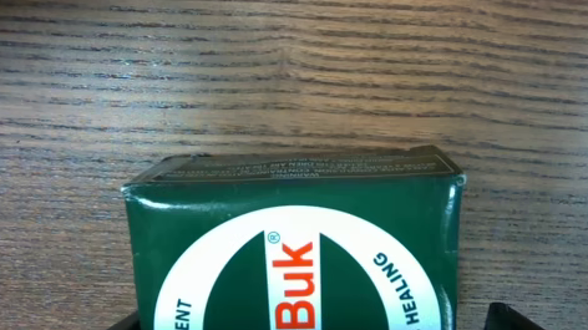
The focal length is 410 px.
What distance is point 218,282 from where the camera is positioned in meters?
0.08

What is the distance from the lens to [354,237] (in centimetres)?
7.6

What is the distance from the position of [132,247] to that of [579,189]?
0.11 metres

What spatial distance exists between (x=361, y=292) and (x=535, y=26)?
0.246 feet

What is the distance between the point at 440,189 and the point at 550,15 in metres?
0.06

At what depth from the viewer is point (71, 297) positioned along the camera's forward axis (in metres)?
0.11

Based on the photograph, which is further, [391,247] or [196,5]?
[196,5]

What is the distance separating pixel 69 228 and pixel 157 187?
0.05m

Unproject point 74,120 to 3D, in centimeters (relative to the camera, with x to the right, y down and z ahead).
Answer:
(-5.4, -1.1, 10.5)

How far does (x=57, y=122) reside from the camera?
0.11 metres

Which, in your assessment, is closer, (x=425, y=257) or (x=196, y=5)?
(x=425, y=257)

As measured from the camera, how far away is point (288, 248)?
0.08m

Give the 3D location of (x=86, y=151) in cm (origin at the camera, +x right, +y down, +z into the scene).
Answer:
(-5.2, -0.3, 10.6)

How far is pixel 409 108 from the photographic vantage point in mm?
98

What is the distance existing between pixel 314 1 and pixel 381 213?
5.3 cm

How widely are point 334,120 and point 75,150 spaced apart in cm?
6.5

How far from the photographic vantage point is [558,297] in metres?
0.10

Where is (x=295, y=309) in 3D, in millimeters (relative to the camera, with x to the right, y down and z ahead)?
(0, 29, 79)

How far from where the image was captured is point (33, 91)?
0.10m

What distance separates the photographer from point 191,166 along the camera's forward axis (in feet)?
0.30
